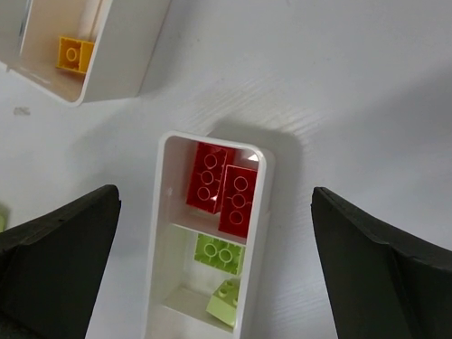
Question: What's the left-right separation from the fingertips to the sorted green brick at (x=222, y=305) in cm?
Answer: 0.1 cm to the right

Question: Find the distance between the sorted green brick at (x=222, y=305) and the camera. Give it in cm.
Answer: 32.8 cm

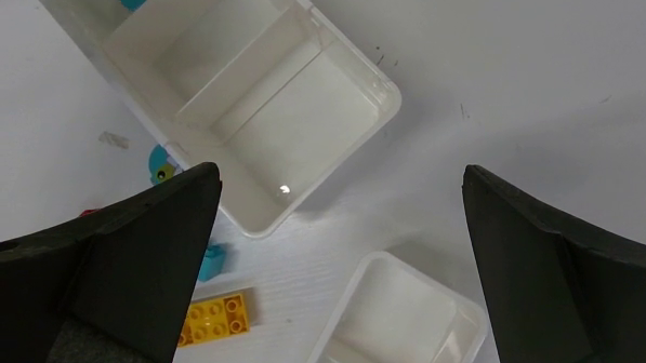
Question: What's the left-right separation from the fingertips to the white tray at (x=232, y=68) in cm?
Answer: 9.2 cm to the left

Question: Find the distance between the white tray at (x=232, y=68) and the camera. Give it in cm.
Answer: 33.1 cm

